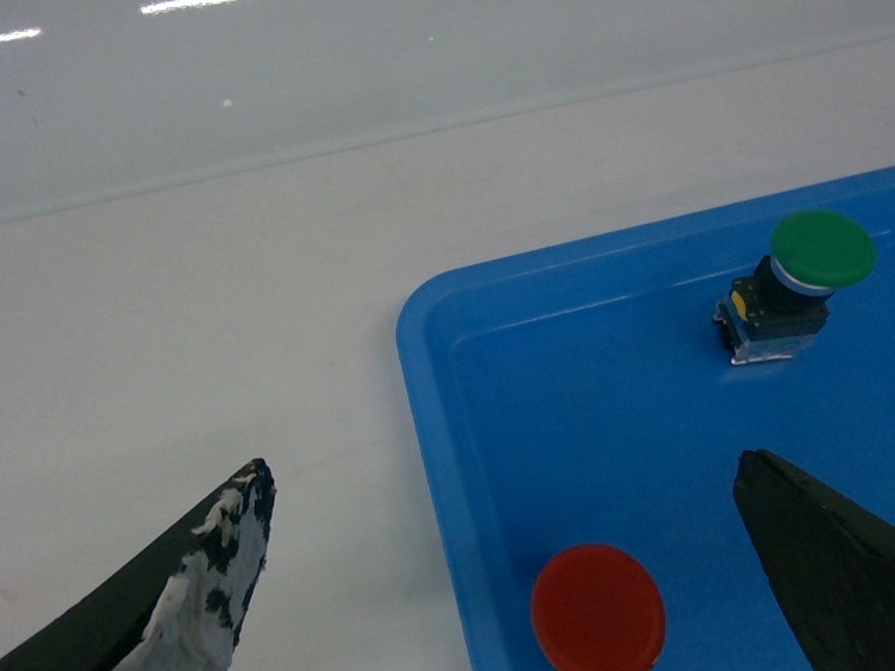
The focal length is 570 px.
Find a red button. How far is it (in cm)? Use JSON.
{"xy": [597, 611], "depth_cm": 16.2}
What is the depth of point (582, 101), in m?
0.40
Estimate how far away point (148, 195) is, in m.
0.38
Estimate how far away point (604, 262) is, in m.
0.29
